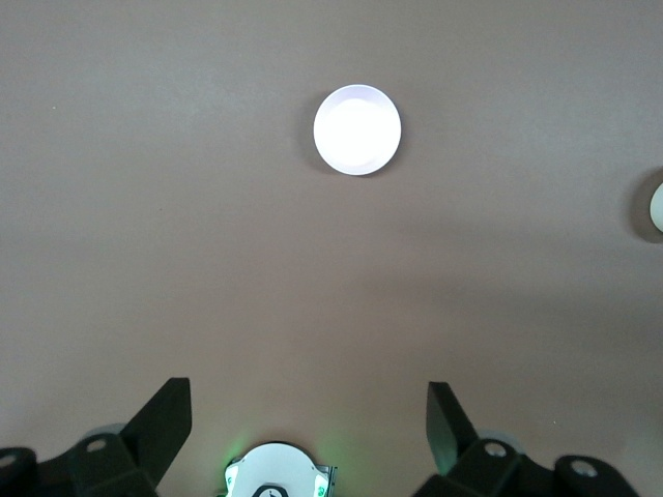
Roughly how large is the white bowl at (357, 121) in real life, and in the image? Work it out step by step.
Real span ≈ 12.2 cm
Edges: (357, 85), (357, 174)
Apparent span = 174 - 85 = 89 px
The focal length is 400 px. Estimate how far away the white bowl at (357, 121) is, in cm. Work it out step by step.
Depth = focal length * real span / apparent span = 400 * 12.2 / 89 = 54.8 cm
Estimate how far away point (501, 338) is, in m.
0.668
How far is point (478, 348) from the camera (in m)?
0.673
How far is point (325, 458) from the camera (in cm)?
73.1
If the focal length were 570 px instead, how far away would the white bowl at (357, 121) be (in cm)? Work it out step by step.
Depth = focal length * real span / apparent span = 570 * 12.2 / 89 = 78.1 cm
